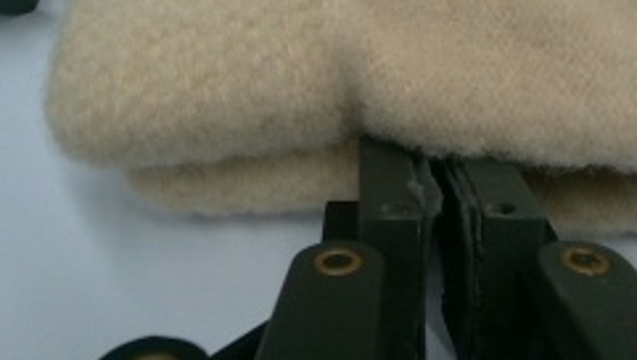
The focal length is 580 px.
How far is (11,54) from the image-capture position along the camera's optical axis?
0.153 metres

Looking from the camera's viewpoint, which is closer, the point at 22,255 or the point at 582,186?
the point at 582,186

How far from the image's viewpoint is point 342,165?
9.8 cm

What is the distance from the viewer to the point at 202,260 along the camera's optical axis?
102mm

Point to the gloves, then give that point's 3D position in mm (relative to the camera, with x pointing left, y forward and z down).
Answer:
[477, 43], at (-24, 84, -21)

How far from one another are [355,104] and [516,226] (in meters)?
0.031

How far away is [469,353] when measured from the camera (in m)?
0.075

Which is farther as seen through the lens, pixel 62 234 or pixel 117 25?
pixel 62 234

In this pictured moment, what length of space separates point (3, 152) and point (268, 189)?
7.6cm

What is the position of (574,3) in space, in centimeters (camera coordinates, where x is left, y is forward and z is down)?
(-4.0, 8.3, -2.7)

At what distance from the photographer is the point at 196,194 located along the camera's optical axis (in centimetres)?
10.1

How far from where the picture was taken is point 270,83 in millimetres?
86

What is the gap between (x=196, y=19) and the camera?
3.52 inches

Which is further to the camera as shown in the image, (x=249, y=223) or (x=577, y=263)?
(x=249, y=223)

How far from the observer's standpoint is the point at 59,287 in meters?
0.123

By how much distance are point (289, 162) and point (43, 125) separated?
74 millimetres

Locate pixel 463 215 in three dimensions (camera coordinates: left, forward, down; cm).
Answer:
(-2.0, 7.7, 0.5)

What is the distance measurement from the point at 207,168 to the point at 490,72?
0.050 meters
